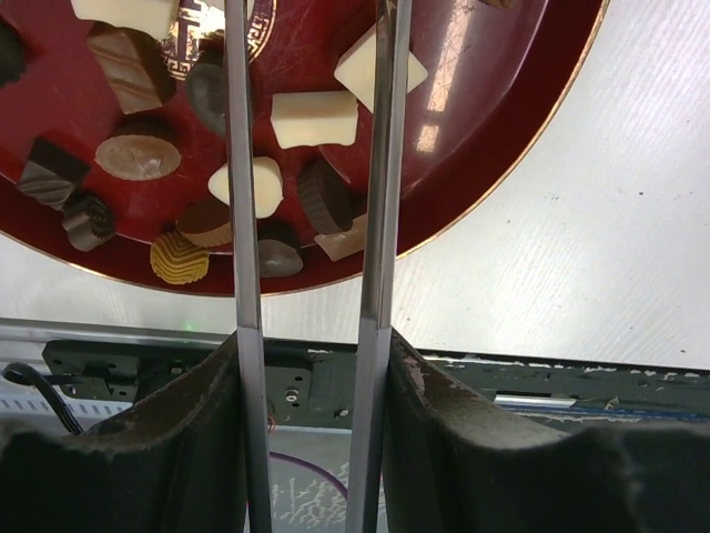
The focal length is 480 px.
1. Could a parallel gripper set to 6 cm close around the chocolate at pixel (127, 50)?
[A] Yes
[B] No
A
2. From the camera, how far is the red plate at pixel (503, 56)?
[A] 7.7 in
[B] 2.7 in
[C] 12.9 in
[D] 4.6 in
A
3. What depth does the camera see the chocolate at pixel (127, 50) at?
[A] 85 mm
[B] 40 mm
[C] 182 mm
C
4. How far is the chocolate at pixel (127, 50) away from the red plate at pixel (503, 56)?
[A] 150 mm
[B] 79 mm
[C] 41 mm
A
